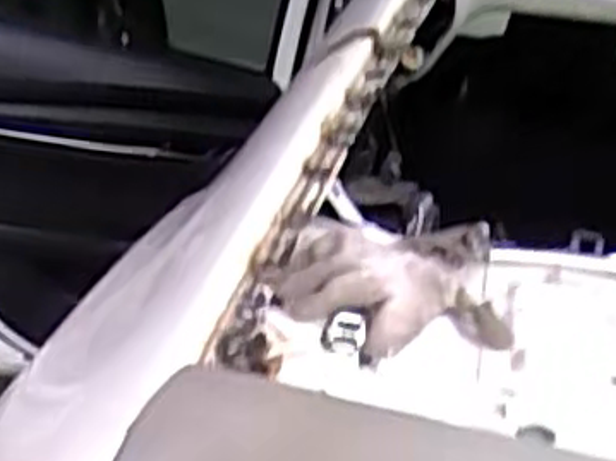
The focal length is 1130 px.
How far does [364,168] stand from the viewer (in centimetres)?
118.3

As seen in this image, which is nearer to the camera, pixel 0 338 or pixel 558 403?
pixel 558 403

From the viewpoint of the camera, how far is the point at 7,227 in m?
2.038

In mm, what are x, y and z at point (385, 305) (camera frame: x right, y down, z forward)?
(53, 51, 765)

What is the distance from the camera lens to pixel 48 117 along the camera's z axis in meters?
2.054

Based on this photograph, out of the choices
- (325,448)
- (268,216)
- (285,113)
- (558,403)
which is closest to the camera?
(325,448)

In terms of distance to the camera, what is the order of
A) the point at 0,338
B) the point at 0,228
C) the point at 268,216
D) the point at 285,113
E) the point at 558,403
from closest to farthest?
the point at 558,403, the point at 268,216, the point at 285,113, the point at 0,228, the point at 0,338

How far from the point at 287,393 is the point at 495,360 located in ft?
0.606

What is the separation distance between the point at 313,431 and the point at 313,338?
0.120 m

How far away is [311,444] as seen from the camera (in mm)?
621

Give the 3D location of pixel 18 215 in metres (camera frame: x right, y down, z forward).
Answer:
(-0.526, -0.028, 2.064)

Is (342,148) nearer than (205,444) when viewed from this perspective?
No

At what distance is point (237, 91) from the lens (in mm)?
2091

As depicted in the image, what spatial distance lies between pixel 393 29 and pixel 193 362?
1.512ft

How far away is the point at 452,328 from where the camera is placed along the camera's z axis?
2.585 ft

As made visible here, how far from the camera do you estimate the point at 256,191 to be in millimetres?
860

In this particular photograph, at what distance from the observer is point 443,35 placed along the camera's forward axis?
114.3 cm

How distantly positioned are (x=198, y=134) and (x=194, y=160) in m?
0.055

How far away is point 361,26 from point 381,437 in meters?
0.491

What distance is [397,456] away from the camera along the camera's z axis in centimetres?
61.0

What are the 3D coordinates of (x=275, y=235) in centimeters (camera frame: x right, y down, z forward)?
(-2.3, 0.4, 80.3)

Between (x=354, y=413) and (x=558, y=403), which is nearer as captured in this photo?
(x=354, y=413)

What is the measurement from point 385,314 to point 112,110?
1365 mm
